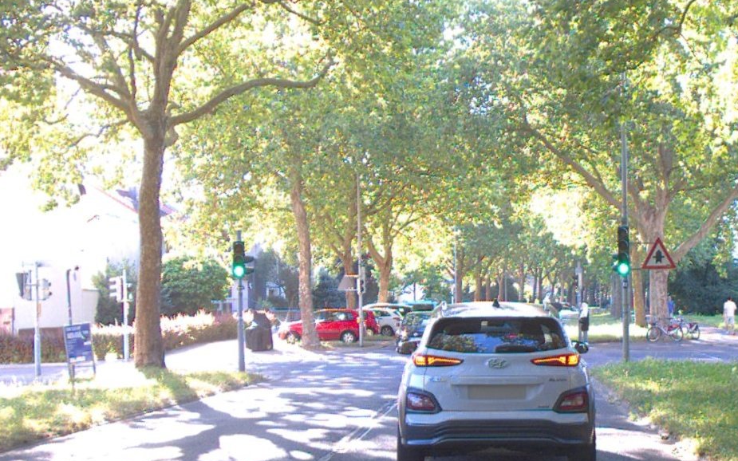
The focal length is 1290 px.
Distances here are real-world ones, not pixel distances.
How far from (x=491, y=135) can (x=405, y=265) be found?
33.8 meters

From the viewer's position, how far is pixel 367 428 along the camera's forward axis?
1697 centimetres

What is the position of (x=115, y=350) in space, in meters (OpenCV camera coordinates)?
(-9.64, 4.38, 50.31)

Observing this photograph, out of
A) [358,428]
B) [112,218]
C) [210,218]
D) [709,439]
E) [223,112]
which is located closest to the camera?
[709,439]

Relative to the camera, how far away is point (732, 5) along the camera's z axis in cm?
1557

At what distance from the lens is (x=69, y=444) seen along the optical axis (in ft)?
52.4

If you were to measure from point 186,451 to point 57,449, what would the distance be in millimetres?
1683

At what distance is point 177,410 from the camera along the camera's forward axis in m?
21.5

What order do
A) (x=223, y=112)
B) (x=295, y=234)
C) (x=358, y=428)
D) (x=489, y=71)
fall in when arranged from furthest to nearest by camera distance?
(x=295, y=234) → (x=489, y=71) → (x=223, y=112) → (x=358, y=428)

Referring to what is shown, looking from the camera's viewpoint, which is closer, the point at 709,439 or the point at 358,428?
the point at 709,439

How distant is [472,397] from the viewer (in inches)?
430

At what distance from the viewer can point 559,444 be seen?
35.5 feet

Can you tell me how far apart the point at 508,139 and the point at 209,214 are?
44.3 ft

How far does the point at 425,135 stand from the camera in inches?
2299

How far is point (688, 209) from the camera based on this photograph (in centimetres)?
7054

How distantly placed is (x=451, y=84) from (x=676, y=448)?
3549 centimetres

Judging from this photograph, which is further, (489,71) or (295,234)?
(295,234)

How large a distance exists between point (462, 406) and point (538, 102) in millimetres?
45445

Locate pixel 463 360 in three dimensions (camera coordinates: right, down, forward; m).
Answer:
(0.81, 1.06, 11.00)

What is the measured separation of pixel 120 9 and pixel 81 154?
1106cm

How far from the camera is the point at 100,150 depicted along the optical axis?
3802cm

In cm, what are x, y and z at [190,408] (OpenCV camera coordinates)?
(-298, 286, 2190)

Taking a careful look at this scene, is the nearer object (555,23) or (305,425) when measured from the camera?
(305,425)
